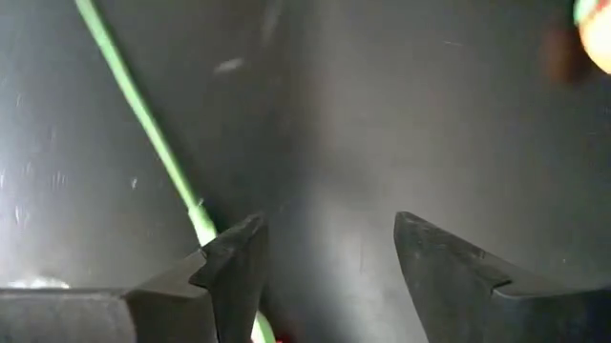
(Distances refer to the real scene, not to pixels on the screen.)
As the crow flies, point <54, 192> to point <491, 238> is 28.4 cm.
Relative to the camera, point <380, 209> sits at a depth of 20.2 cm.
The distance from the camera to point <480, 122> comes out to 19.8 cm.
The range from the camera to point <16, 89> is 18.3 cm.
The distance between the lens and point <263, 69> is 18.8 cm.
